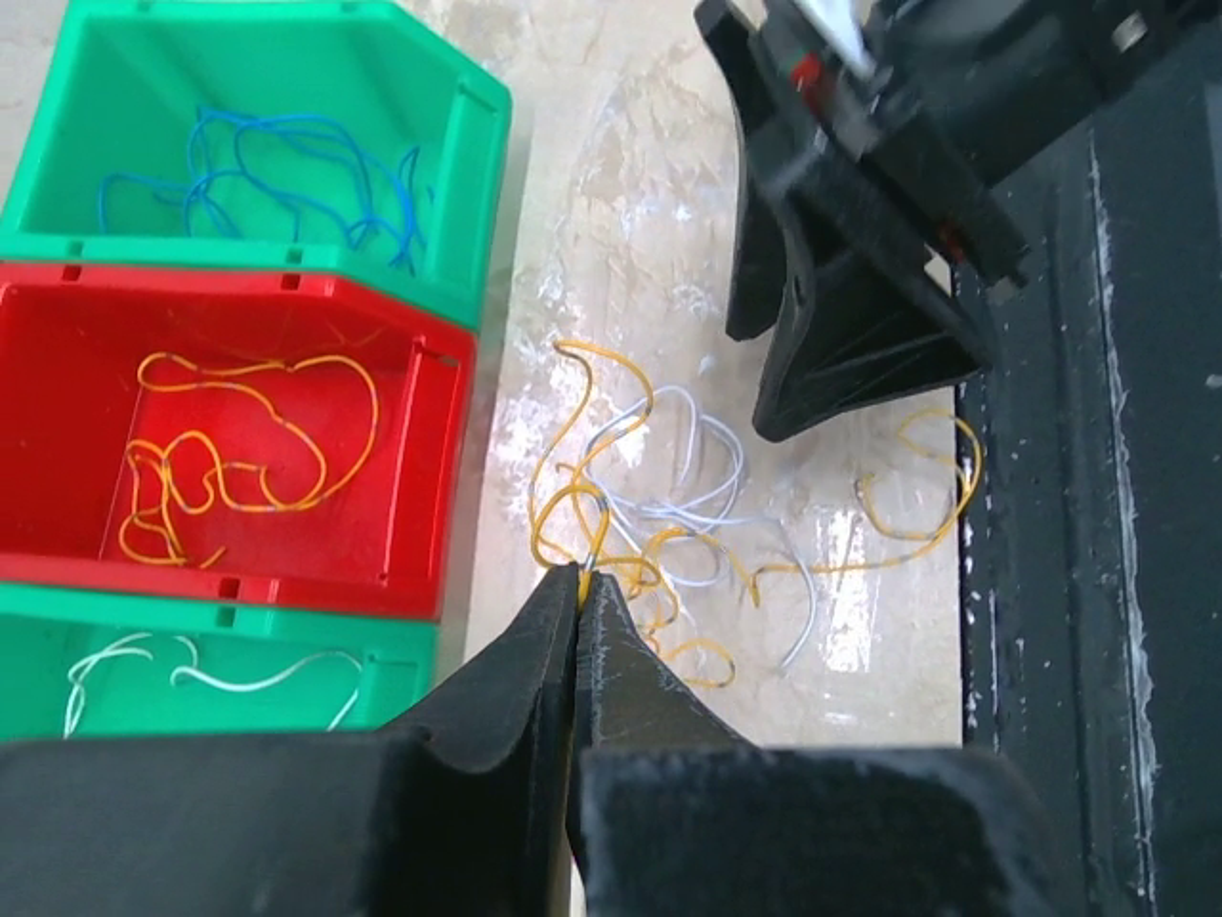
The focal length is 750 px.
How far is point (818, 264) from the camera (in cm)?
18.8
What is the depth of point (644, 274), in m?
0.35
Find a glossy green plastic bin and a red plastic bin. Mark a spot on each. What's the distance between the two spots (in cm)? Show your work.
Glossy green plastic bin: pixel (134, 75), depth ~ 33.1 cm
Red plastic bin: pixel (405, 348), depth ~ 30.8 cm
Offset in the image plane ~ 18.1 cm
Depth offset = 33.1 - 30.8 = 2.3 cm
Total distance = sqrt(offset in the image plane**2 + depth offset**2) = sqrt(18.1**2 + 2.3**2) = 18.2 cm
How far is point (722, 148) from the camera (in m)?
0.36
